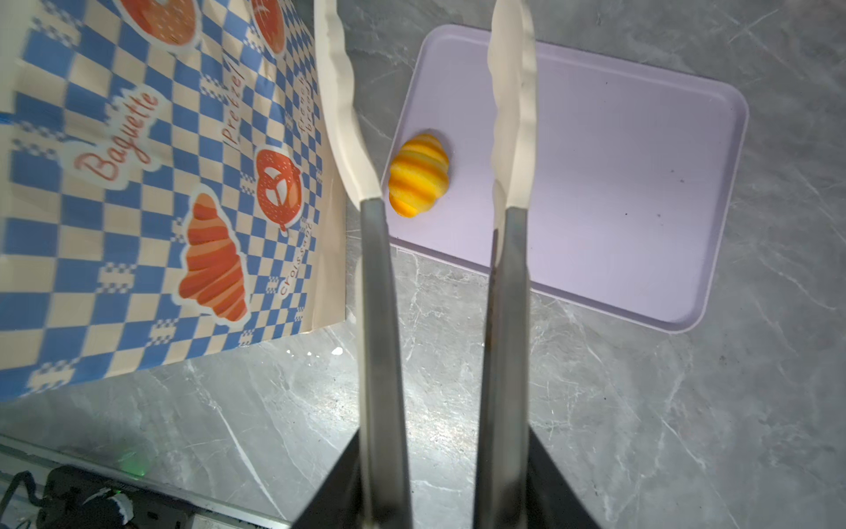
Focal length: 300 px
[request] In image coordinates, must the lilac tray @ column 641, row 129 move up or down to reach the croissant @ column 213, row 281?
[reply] down
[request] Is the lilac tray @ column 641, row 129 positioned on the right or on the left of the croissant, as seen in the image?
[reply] right
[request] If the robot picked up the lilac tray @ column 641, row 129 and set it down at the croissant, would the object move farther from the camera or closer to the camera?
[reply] closer
